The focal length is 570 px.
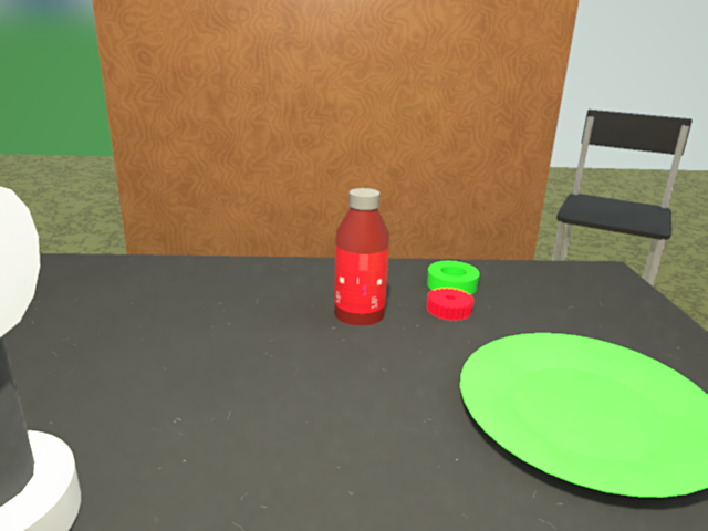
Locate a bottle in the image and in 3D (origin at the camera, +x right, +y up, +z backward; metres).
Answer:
(361, 261), at (0.007, 0.004, -0.562)

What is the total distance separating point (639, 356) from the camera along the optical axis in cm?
52.8

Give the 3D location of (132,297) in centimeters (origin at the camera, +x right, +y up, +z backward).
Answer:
(-24.8, -3.5, -63.4)

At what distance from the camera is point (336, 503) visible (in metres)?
0.375

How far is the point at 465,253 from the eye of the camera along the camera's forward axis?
1131mm

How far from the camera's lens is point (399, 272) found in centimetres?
71.9

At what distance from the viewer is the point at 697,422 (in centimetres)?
44.8

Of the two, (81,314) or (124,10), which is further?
(124,10)

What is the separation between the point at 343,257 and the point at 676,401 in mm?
320

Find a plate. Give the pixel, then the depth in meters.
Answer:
(591, 413), 0.465 meters

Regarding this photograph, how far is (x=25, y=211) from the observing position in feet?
0.986

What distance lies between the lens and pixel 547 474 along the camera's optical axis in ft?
1.332

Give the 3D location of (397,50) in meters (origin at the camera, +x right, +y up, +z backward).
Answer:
(0.075, 0.369, -0.971)

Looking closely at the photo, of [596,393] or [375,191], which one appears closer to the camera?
[596,393]

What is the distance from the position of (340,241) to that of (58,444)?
11.87 inches

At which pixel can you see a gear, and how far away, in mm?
[449, 303], 612 mm

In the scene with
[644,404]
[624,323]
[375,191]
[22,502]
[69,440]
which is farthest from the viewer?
[624,323]

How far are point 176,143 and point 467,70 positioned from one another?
0.532 meters

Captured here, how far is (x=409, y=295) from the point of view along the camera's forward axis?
660 mm

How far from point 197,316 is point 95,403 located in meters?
0.155
